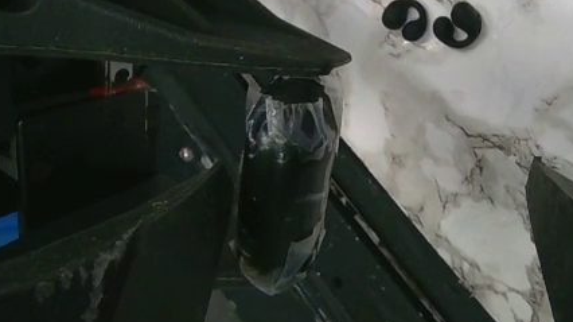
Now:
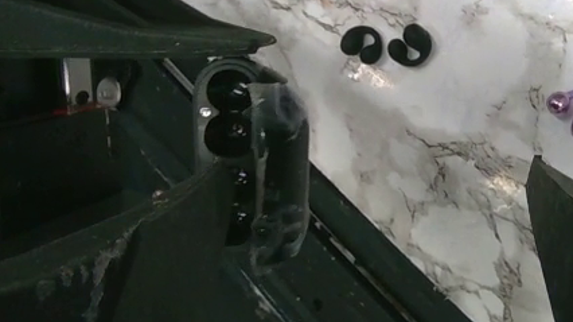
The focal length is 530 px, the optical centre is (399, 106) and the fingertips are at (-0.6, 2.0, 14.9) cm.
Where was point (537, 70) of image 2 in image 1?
out of view
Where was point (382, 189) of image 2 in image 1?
[414, 174]
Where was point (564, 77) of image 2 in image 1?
out of view
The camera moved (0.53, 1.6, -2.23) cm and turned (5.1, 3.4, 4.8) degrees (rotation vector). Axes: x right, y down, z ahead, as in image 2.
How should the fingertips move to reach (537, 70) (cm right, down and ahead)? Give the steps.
Match in image 1: out of view, so can't triangulate
Depth ≈ 28.7 cm
Right of the camera = (x − centre x) × depth ÷ focal length = (537 − 399) × 28.7 ÷ 530 = 7.5 cm
Down from the camera = (y − centre y) × depth ÷ focal length = (70 − 106) × 28.7 ÷ 530 = -1.9 cm
Offset = (right, down, depth) − fingertips = (7.5, -1.9, 28.7) − (-0.6, 2.0, 14.9) = (8.1, -3.9, 13.8) cm
Is that point where the fingertips would close? no
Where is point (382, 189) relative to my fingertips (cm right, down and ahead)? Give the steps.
Match in image 1: (414, 174)
Lens distortion: small
Corrected for the turn = (414, 174) rotated by (-5.1, -3.4, -4.8) degrees = (390, 222)
Disparity in y = 222 − 189 = 33 px
Pixels from centre = 222 − 106 = 116 px
Depth = (focal length × move down − pixels from centre × move ahead) ÷ disparity = (530 × 1.6 − 116 × (-2.23)) ÷ 33 = (848 − (-258.68)) ÷ 33 = 1106.68 ÷ 33 = 33.5 cm
Right of the camera = (x − centre x) × depth ÷ focal length = (382 − 399) × 33.5 ÷ 530 = -1.1 cm
Down from the camera = (y − centre y) × depth ÷ focal length = (189 − 106) × 33.5 ÷ 530 = 5.2 cm
Offset = (right, down, depth) − fingertips = (-1.1, 5.2, 33.5) − (-0.6, 2.0, 14.9) = (-0.5, 3.2, 18.6) cm
Is that point where the fingertips would close? no
